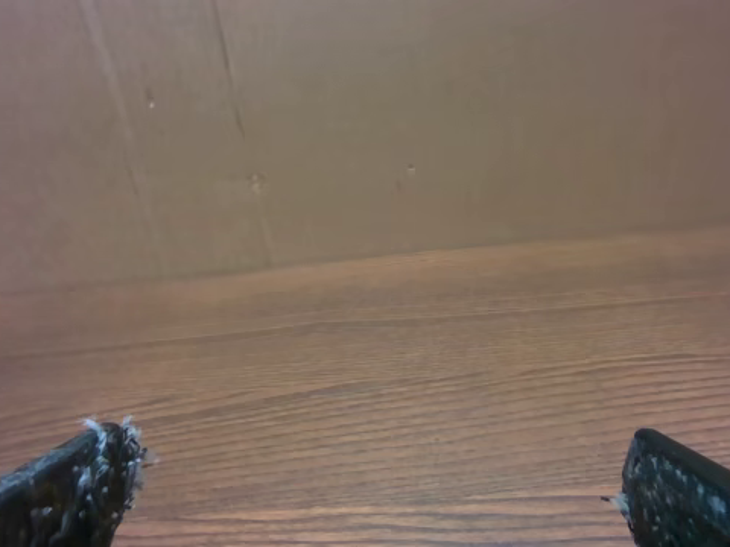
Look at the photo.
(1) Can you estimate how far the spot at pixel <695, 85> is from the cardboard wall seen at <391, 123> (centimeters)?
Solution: 35.0 cm
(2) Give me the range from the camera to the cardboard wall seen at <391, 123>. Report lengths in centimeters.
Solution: 57.8 cm
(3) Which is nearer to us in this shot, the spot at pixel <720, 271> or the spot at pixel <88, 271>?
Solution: The spot at pixel <720, 271>
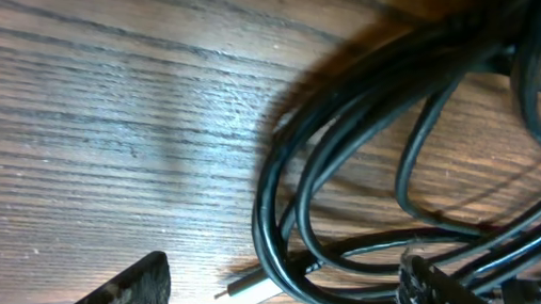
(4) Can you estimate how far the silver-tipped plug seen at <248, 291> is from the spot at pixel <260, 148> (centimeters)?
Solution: 7.3 cm
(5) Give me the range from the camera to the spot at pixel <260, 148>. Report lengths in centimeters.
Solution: 9.2 cm
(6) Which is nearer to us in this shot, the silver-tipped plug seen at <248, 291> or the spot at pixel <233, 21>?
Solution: The spot at pixel <233, 21>
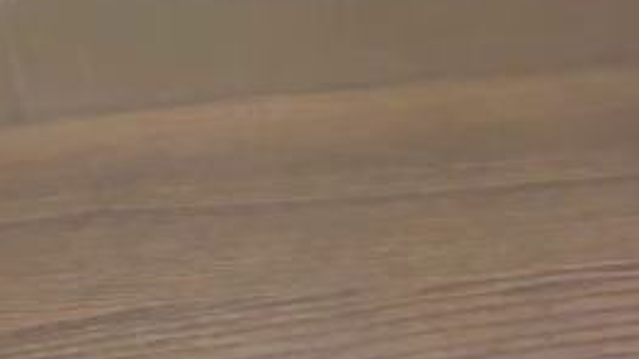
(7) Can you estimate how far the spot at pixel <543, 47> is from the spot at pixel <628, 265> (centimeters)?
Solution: 27.3 cm
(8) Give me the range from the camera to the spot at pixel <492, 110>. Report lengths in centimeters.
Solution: 59.1 cm
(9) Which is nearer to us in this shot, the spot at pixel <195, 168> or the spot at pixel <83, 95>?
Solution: The spot at pixel <195, 168>
